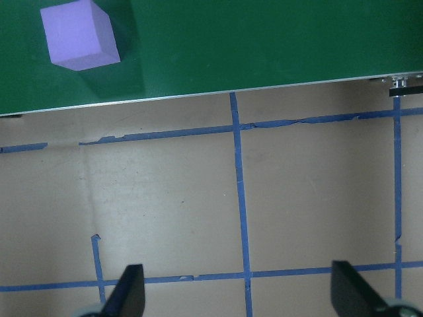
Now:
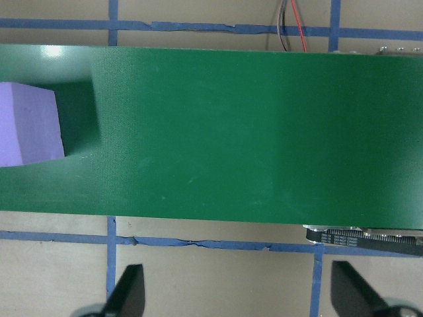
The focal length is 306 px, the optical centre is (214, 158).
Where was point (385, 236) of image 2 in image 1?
out of view
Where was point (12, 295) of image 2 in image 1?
[164, 182]
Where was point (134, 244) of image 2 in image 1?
[254, 128]
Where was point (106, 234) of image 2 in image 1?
[231, 123]
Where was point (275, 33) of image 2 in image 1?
out of view
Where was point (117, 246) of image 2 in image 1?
[241, 131]
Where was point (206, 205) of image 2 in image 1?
[322, 69]
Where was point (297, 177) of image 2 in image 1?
[385, 39]
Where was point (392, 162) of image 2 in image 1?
out of view
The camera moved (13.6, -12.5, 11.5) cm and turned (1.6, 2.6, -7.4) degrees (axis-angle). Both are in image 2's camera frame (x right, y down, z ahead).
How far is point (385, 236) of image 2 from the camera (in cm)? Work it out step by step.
Same point in image 1: out of view, so can't triangulate
Depth: about 28.3 cm
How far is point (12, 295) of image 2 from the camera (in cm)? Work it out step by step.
Same point in image 1: (164, 182)
Lens distortion: small
Corrected for the turn = (164, 182) rotated by (-1.6, -2.6, 7.4) degrees = (146, 183)
Parallax in x = 146 - 12 = 134 px
Pixels from centre = 146 - 214 = -68 px
Depth = (focal length * move right - pixels from centre * move ahead) / parallax = (306 * 13.6 - (-68) * 11.5) / 134 = (4161.6 - (-782)) / 134 = 4943.6 / 134 = 36.9 cm
